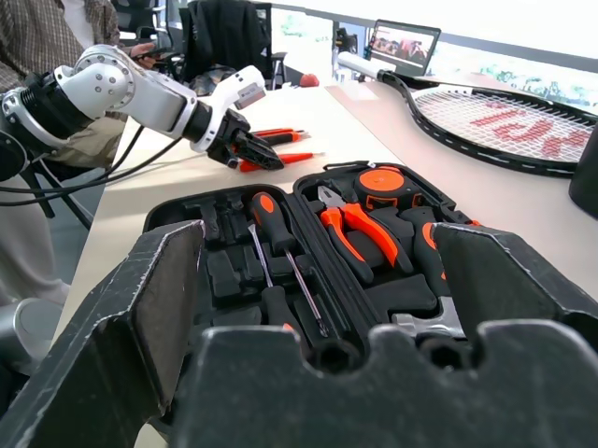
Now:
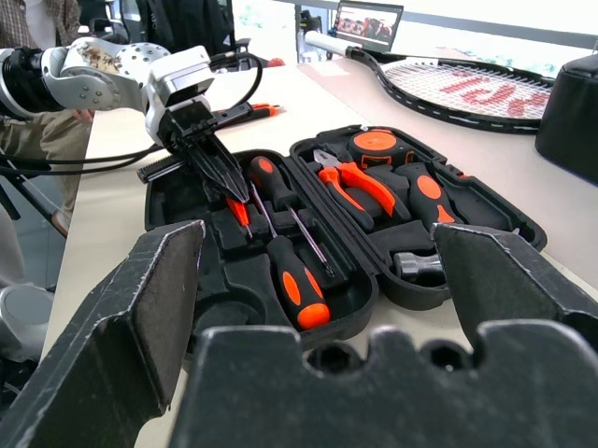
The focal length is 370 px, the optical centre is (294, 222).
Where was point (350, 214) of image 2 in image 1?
[349, 264]
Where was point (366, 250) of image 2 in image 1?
[362, 309]
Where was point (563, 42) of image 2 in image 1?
out of view
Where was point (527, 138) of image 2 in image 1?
[562, 182]
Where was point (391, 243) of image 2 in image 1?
[390, 300]
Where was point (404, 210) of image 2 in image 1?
[406, 262]
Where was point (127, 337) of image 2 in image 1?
on the gripper
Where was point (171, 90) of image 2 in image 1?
moved
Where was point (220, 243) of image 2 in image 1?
[212, 289]
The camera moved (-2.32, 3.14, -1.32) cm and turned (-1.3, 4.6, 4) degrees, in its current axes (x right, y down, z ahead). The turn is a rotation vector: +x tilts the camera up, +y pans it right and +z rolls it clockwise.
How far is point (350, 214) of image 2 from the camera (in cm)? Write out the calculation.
In image 1: (349, 264)
Lens distortion: small
With the camera's turn undone = (349, 264) rotated by (1.3, -4.6, -4) degrees = (321, 252)
Disparity in y = 252 - 214 = 38 px
Pixels from centre = 252 - 222 = 30 px
Depth = (focal length * move down - pixels from centre * move ahead) / disparity = (370 * 3.14 - 30 * (-1.32)) / 38 = (1161.8 - (-39.6)) / 38 = 1201.4 / 38 = 31.6 cm
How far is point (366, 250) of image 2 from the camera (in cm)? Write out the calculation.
In image 1: (362, 309)
Lens distortion: small
With the camera's turn undone = (362, 309) rotated by (1.3, -4.6, -4) degrees = (337, 295)
Disparity in y = 295 - 250 = 45 px
Pixels from centre = 295 - 222 = 73 px
Depth = (focal length * move down - pixels from centre * move ahead) / disparity = (370 * 3.14 - 73 * (-1.32)) / 45 = (1161.8 - (-96.36)) / 45 = 1258.16 / 45 = 28.0 cm
